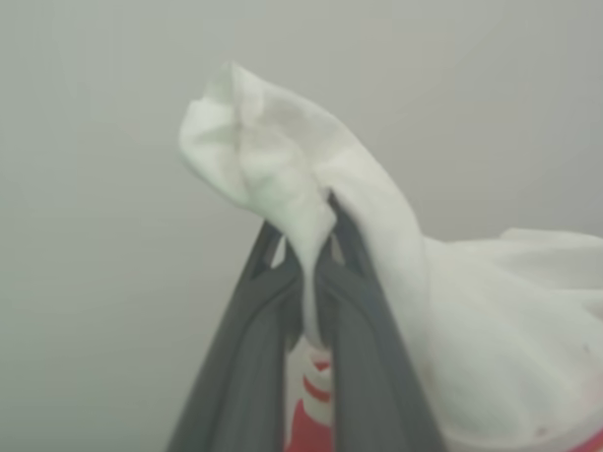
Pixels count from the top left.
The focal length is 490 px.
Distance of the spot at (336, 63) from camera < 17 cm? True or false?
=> False.
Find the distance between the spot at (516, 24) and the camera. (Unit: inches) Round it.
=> Approx. 16 in.
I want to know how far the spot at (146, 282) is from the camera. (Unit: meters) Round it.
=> Approx. 0.47 m.
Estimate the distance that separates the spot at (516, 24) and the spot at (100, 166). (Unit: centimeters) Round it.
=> Approx. 39 cm.
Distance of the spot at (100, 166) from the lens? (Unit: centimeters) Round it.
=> Approx. 42 cm.
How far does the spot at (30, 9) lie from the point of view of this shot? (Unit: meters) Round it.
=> Approx. 0.37 m.
